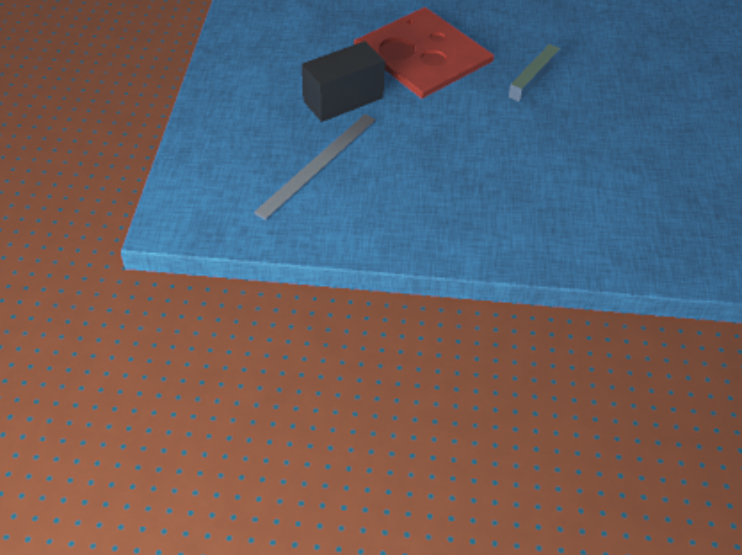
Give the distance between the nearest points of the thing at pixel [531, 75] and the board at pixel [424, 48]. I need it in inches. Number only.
1.9

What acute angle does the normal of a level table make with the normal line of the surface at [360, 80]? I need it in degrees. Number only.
89

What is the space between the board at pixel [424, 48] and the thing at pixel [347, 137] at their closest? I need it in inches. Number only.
2.8

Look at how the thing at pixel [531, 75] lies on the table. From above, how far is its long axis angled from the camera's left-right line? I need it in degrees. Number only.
55

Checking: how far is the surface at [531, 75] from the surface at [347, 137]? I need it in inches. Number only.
9.4

